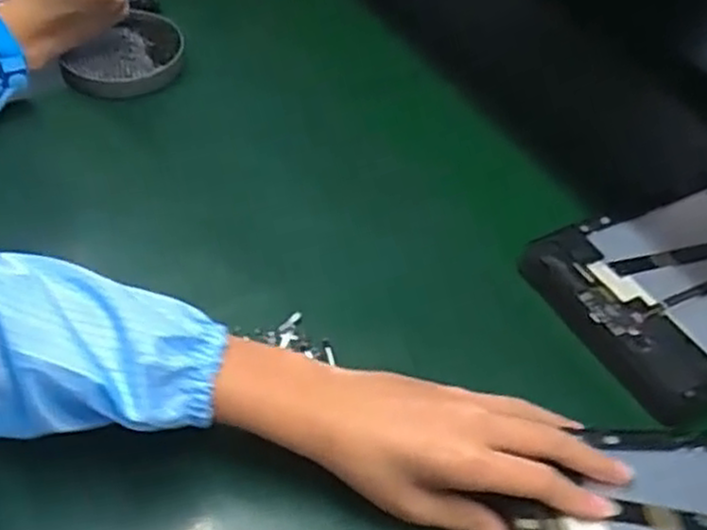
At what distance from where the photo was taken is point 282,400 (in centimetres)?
39.0

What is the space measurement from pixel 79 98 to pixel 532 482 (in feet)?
1.683

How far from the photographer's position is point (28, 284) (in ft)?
1.170

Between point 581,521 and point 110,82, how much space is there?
52.0 cm

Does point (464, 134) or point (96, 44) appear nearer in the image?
point (464, 134)

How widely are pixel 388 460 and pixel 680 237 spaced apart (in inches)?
12.69

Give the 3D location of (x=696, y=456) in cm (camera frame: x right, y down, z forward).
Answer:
(19.2, 11.0, 44.8)

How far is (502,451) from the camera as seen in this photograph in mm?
393

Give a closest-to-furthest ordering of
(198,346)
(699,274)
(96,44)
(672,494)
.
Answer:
(198,346)
(672,494)
(699,274)
(96,44)

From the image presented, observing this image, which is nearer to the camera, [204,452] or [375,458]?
[375,458]

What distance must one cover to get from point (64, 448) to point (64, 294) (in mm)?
100

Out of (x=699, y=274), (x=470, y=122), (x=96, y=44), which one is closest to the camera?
(x=699, y=274)

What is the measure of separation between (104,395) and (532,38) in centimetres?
99.0

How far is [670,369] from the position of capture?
0.500m

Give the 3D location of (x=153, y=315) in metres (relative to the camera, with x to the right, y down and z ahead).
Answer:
(-0.107, 0.027, 0.388)

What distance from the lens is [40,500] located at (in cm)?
40.1

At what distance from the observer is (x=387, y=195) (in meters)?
0.629

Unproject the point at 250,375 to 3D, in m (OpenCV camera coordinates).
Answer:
(-0.055, 0.059, 0.393)

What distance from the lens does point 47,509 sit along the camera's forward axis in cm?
40.0

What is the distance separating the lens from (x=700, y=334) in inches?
20.67

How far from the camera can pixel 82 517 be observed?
40.3 centimetres

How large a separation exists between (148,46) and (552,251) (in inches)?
16.40

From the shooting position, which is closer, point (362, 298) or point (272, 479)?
point (272, 479)
